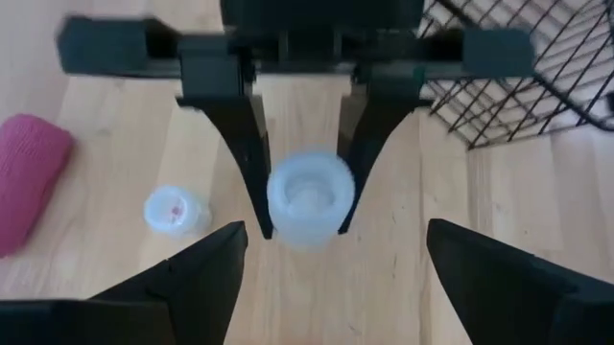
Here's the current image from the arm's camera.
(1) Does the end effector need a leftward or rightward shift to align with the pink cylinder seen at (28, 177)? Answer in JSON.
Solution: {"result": "left"}
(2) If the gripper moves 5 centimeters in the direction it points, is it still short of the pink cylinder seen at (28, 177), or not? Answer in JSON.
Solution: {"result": true}
